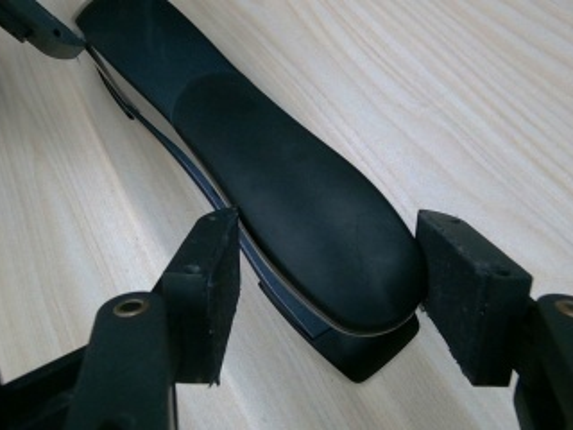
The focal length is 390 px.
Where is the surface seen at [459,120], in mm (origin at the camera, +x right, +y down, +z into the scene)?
(93, -50, 206)

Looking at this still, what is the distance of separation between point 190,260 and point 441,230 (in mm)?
55

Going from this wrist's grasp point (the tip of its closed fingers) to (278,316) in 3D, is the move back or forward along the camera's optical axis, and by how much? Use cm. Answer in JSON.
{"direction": "forward", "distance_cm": 7.0}

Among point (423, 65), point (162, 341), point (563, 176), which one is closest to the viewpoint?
point (162, 341)

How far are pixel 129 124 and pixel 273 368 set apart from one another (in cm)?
16.3

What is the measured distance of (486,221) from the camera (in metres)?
0.186

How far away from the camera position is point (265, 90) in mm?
230

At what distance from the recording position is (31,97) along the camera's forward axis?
0.833 feet

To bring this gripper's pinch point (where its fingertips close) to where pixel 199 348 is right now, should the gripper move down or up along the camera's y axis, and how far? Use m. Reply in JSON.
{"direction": "down", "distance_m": 0.019}

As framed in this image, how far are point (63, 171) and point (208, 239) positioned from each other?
18.7 centimetres

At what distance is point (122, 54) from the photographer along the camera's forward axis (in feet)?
0.574

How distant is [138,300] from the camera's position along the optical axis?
72 millimetres

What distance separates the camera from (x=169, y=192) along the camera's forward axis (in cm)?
21.5

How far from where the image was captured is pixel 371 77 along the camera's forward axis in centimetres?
22.4

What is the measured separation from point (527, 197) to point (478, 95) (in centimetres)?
6.3

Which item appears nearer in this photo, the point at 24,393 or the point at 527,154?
the point at 24,393

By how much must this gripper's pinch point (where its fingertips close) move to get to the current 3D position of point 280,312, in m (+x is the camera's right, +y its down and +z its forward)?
(-0.014, 0.039, 0.069)

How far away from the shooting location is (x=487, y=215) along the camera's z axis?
0.186m

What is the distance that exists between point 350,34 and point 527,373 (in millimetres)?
219

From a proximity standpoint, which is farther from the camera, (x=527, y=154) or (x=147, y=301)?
(x=527, y=154)

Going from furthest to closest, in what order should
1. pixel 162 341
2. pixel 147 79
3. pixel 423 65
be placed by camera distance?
pixel 423 65 > pixel 147 79 > pixel 162 341

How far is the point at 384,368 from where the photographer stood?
6.63 inches

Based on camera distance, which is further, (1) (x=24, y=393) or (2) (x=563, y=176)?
(2) (x=563, y=176)

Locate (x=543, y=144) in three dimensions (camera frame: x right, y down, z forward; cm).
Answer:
(13.1, -3.6, 19.5)

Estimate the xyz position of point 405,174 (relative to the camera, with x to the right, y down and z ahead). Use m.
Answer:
(0.061, -0.021, 0.200)

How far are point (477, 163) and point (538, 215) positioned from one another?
0.123ft

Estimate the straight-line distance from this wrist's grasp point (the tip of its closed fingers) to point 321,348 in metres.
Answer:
0.078
